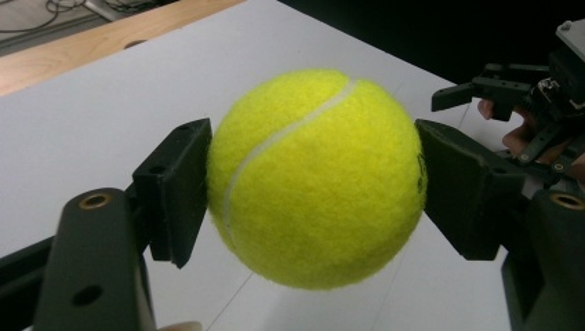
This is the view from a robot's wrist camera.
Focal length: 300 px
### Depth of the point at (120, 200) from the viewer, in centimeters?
7.2 cm.

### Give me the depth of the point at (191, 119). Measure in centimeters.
30.8 cm.

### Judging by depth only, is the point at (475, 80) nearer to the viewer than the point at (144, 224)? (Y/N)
N.

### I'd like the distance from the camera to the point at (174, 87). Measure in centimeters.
33.5 cm.

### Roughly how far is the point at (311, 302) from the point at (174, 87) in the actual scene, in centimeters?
26.6 cm.

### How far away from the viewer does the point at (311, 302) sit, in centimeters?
21.3 cm.

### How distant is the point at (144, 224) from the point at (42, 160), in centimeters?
24.6 cm.

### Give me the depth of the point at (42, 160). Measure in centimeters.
25.1 cm.

